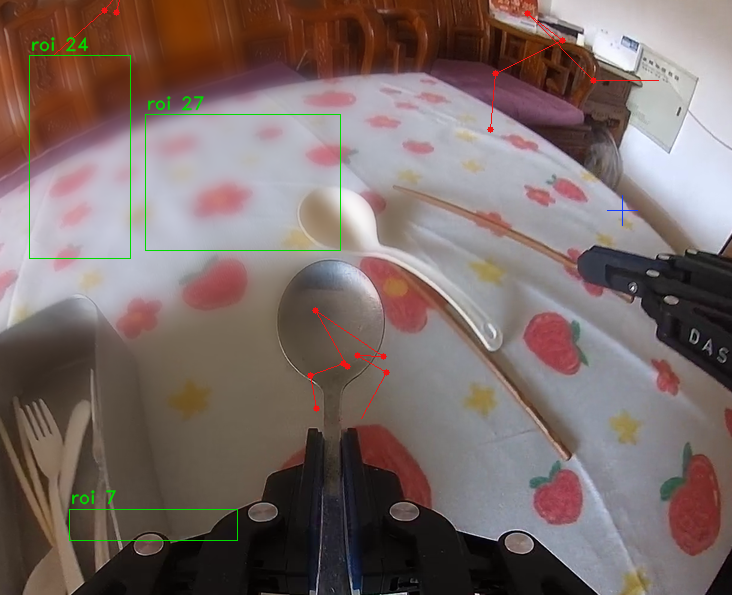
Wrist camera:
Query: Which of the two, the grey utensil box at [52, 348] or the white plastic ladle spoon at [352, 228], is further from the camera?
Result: white plastic ladle spoon
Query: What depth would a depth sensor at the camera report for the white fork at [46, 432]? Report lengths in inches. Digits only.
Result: 5.8
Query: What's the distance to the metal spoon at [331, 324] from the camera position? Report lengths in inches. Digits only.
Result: 5.8
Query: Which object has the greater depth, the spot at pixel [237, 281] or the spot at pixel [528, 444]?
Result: spot at pixel [237, 281]
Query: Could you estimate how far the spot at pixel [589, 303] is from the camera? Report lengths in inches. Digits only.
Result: 10.1
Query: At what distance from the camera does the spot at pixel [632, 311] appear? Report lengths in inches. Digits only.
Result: 10.1
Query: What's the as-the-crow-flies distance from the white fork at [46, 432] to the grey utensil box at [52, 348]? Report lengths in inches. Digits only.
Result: 2.2
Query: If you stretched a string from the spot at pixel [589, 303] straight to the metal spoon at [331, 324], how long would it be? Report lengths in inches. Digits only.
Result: 8.7
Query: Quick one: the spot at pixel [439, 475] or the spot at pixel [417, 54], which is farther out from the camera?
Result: spot at pixel [417, 54]
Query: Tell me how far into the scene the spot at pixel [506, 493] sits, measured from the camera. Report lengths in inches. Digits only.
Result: 6.4
